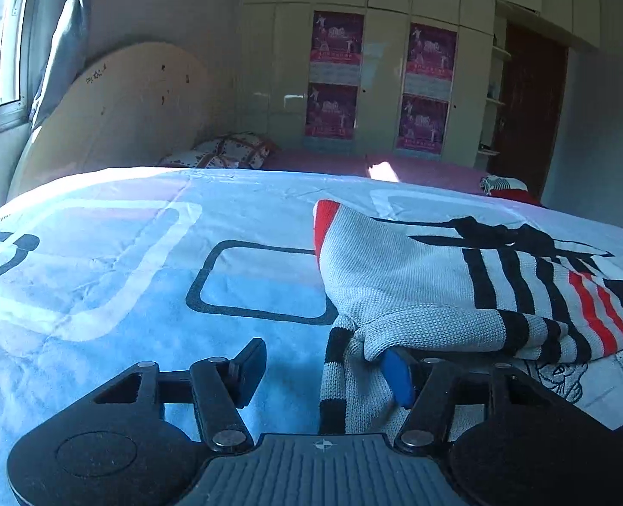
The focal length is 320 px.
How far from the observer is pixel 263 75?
2295 millimetres

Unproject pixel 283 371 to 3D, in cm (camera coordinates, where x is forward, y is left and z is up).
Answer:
(17.1, 1.6, -6.6)

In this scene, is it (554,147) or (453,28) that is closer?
(453,28)

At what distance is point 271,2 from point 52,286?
2.698 metres

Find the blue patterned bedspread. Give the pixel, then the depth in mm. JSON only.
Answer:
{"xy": [131, 272], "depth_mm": 237}

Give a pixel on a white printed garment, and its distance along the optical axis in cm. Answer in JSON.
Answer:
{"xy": [581, 384], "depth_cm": 13.6}

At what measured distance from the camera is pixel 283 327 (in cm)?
20.3

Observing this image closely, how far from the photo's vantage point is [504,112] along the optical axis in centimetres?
267.4

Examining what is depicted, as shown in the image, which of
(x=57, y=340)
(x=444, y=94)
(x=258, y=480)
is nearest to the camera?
(x=258, y=480)

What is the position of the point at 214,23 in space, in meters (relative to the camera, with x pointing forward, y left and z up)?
(1.705, 0.670, 1.563)

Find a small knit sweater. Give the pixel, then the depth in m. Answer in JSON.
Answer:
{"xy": [431, 281], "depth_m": 0.192}

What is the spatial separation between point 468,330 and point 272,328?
119mm

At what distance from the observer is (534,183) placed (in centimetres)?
300.5

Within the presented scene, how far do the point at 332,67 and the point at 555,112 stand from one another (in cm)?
257.2

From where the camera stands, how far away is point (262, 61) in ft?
7.343

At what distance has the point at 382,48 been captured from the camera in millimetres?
2141

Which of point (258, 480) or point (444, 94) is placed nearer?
point (258, 480)

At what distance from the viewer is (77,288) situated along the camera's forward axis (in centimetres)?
20.4

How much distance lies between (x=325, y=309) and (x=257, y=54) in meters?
2.611

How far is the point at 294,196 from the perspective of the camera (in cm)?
39.6
